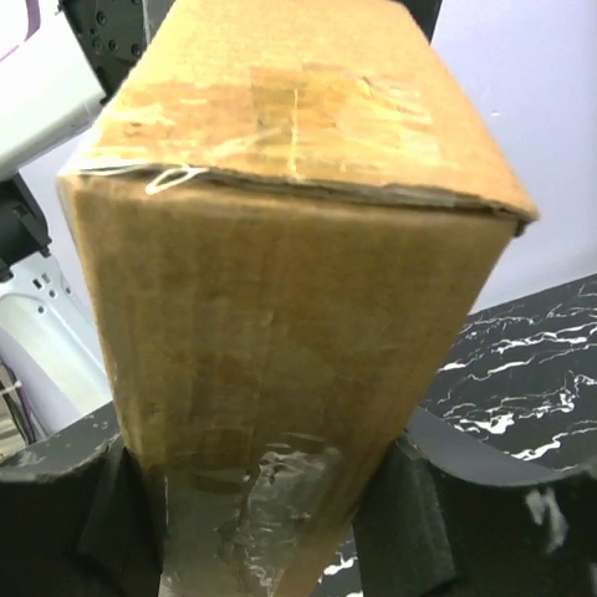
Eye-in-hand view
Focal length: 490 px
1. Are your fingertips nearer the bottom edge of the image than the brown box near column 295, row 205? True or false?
true
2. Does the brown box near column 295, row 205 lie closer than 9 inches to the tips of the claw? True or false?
true
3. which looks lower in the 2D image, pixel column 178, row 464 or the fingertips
pixel column 178, row 464
